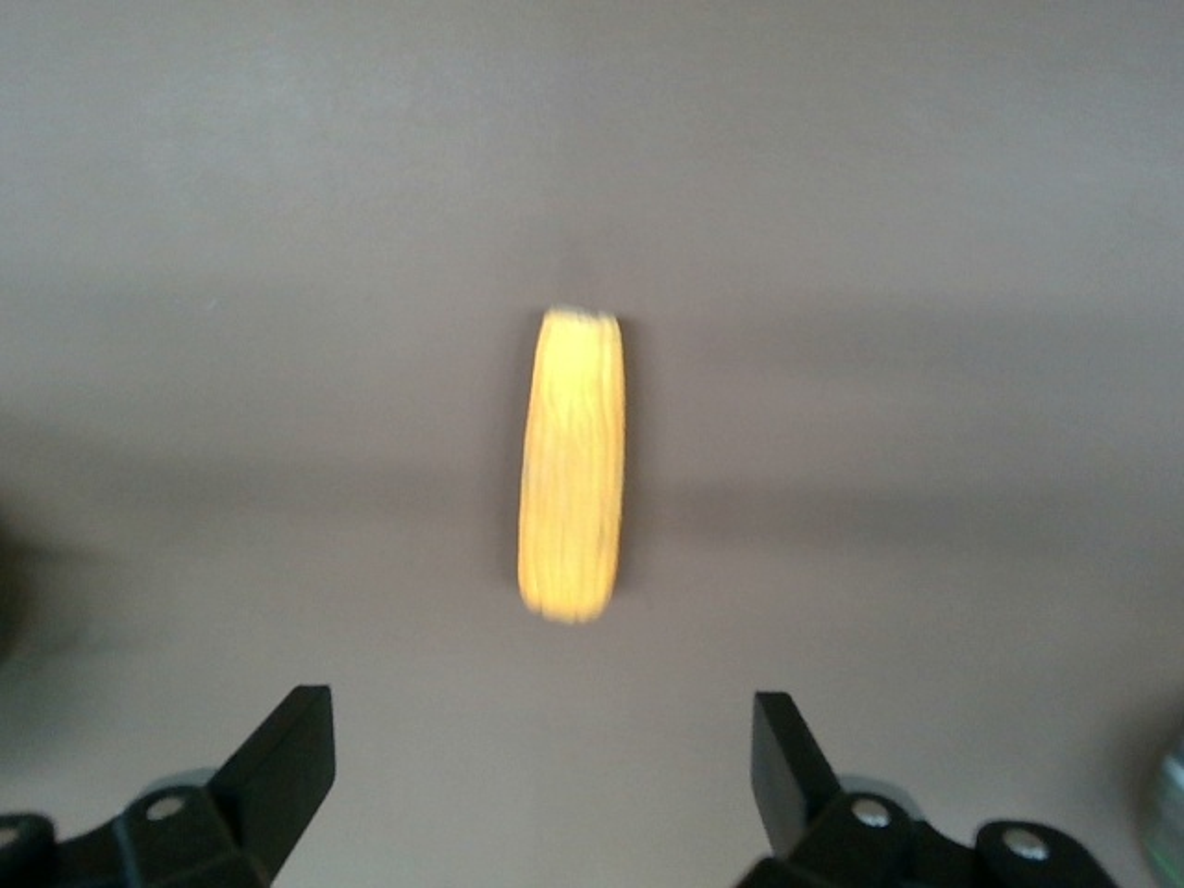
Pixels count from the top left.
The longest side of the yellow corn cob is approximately 155 mm.
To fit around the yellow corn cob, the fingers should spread 47 mm.
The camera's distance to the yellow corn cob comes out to 332 mm.
